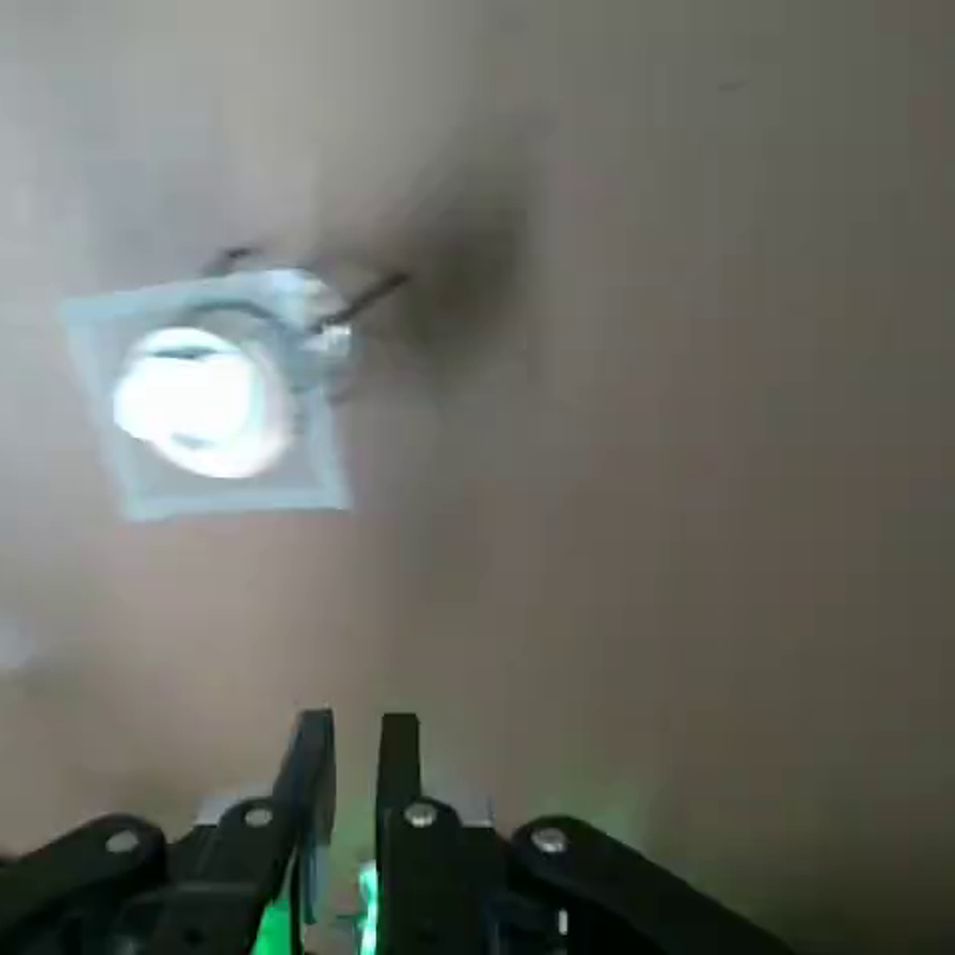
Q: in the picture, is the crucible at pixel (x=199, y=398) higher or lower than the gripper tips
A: higher
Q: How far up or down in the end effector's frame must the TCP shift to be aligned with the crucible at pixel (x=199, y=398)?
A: up by 6.9 cm
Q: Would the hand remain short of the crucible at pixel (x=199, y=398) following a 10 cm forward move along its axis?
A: yes
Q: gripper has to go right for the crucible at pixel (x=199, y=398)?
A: no
